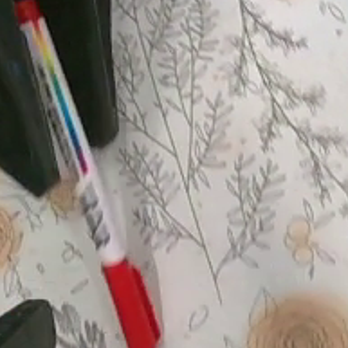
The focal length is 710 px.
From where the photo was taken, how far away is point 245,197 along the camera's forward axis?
29.1 cm

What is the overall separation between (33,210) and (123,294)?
0.195 feet

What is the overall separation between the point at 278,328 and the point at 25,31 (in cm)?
14.7

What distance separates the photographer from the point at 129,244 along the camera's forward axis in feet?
0.973

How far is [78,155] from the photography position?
26.7 cm

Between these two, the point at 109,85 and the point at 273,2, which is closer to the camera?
the point at 109,85

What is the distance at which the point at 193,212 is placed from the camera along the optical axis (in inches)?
11.56

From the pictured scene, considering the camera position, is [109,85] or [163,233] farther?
[163,233]

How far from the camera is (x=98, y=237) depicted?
275 millimetres

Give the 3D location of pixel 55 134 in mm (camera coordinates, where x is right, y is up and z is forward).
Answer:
(-44, 14, 268)

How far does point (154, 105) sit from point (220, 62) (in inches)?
1.32

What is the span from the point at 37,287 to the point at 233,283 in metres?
0.084

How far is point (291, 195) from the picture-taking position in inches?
11.31

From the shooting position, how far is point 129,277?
0.276 meters

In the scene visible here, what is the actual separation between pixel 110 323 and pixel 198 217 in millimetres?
57

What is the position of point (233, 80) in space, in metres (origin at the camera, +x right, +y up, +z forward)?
(0.025, 0.039, 0.300)

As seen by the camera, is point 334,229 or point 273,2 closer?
point 334,229

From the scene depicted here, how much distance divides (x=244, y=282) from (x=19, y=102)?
0.117m

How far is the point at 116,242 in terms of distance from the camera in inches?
10.88

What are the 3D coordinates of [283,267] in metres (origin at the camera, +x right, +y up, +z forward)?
(0.045, -0.038, 0.283)

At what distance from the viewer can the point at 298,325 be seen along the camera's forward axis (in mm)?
278
